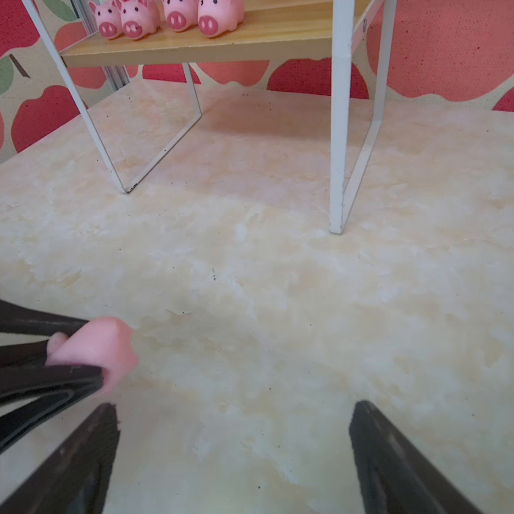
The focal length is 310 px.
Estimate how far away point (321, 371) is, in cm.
22.3
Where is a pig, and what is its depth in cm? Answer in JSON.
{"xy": [221, 2], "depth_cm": 22.5}
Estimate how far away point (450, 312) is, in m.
0.233
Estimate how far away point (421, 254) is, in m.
0.271
